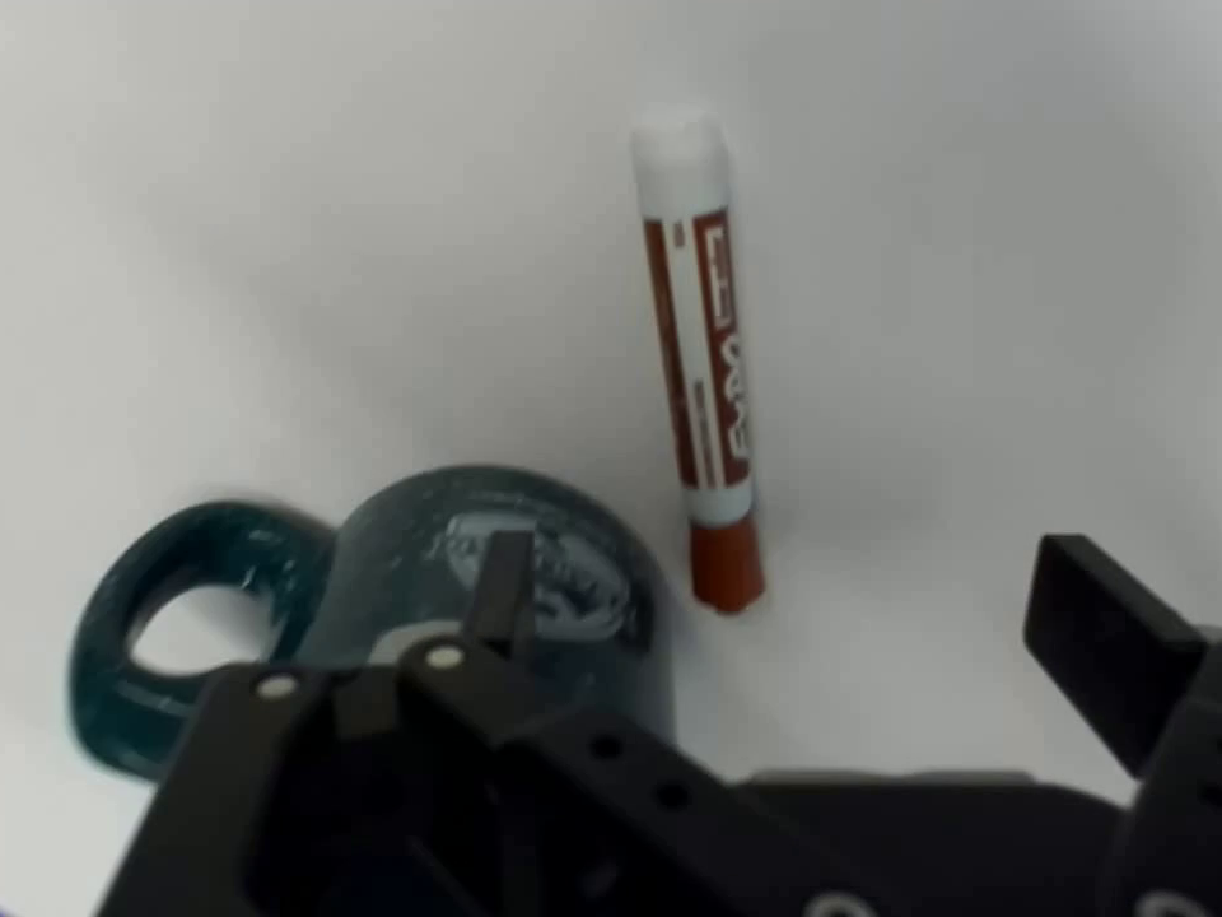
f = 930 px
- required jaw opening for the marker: 2 centimeters
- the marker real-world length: 12 centimeters
